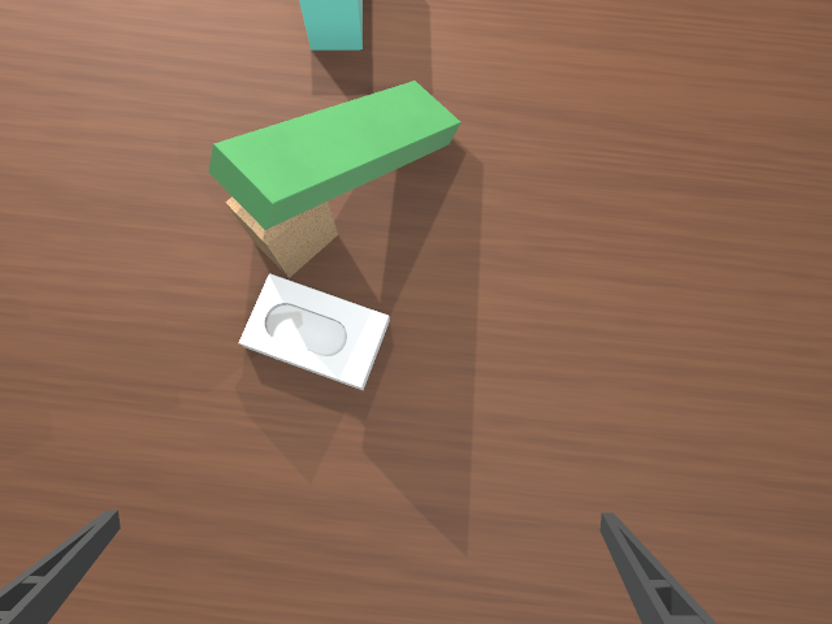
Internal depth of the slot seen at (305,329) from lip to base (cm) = 0.7
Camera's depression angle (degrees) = 76
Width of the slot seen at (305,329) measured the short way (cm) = 2.7
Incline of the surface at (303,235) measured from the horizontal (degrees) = 90
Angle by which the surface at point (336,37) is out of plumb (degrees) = 0
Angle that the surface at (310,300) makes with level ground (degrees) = 1
